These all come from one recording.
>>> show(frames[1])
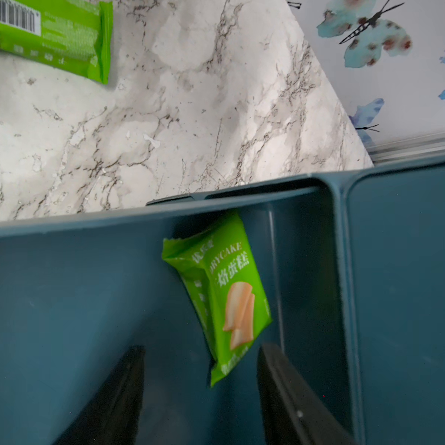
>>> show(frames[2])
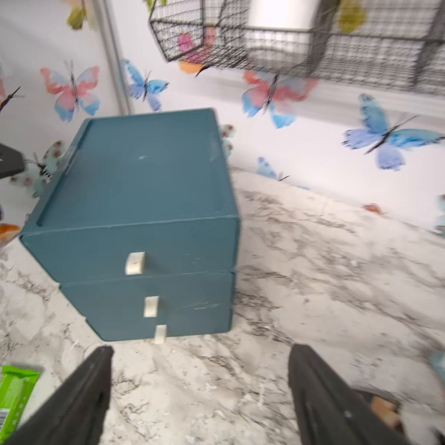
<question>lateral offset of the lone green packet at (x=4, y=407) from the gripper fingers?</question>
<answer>Left 9.3 inches</answer>
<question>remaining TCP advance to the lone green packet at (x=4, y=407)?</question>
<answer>4.5 inches</answer>
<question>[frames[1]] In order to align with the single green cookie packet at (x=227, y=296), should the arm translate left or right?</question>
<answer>Right</answer>
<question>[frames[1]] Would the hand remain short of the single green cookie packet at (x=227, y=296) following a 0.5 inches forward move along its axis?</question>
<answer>Yep</answer>
